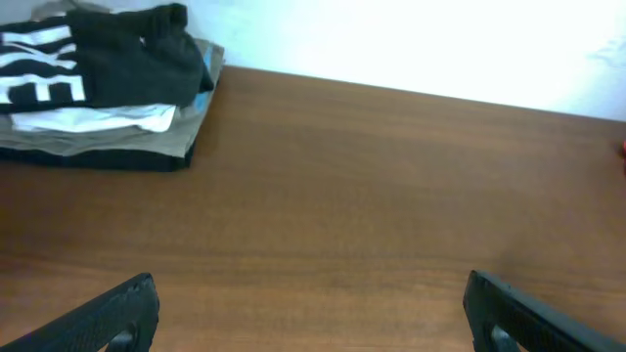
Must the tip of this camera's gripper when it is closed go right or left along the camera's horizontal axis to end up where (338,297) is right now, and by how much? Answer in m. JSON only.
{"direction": "right", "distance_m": 0.029}

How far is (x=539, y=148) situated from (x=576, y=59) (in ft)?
0.62

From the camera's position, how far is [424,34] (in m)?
0.57

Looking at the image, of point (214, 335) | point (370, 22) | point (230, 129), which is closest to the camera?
point (214, 335)

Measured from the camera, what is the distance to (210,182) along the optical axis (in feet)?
1.44

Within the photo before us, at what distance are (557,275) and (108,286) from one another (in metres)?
0.57

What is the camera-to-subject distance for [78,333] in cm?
6.4

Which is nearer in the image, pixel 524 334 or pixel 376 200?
pixel 524 334

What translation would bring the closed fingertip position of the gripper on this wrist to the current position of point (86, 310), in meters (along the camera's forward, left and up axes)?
(-0.026, 0.050, 0.004)

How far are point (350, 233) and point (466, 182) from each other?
234 mm

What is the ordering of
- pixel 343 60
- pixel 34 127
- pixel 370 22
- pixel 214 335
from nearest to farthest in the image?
1. pixel 214 335
2. pixel 34 127
3. pixel 370 22
4. pixel 343 60

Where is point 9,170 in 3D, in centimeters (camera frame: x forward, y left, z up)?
(39.5, 38.4, 0.8)

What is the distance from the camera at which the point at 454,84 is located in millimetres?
655

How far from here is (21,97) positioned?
1.181 ft

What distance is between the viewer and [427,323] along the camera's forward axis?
369 mm

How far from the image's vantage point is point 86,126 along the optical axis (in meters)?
0.39

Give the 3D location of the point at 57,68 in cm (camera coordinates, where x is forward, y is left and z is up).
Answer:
(39.3, 32.2, 13.6)

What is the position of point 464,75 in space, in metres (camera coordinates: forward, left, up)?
(0.639, -0.302, 0.205)

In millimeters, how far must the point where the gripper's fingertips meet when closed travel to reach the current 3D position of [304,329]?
280

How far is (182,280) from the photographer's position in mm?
352

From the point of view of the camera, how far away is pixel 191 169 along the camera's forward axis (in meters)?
0.44

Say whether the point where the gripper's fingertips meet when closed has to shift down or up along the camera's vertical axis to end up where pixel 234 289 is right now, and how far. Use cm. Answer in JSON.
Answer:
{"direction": "down", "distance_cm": 9.3}

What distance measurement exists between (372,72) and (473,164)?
26.0 centimetres

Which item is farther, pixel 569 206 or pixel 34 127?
pixel 569 206

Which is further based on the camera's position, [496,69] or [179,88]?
[496,69]

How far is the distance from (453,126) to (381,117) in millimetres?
144

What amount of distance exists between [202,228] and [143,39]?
284mm
